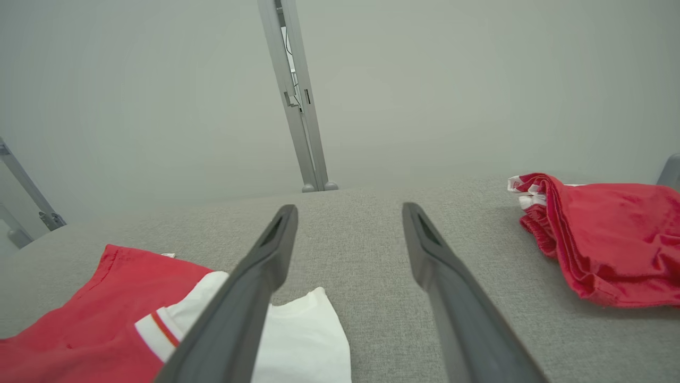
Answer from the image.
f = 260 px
Figure out whether pixel (495,208) or pixel (472,322) is nearer the camera.
pixel (472,322)
How much is the distance from pixel (495,208) to pixel (249,343)? Answer in cm.
35.7cm
How far away from the viewer does pixel (249,343) sit? Answer in cm.
6.3cm
In this picture, how far from the camera is pixel (477,19)? Answer in cm.
53.5cm
Give an estimate of the distance between pixel (501,200) and pixel (477,19). Answer in cm.
42.0cm
Depth to pixel (60,32), please. Answer in cm.
61.8cm
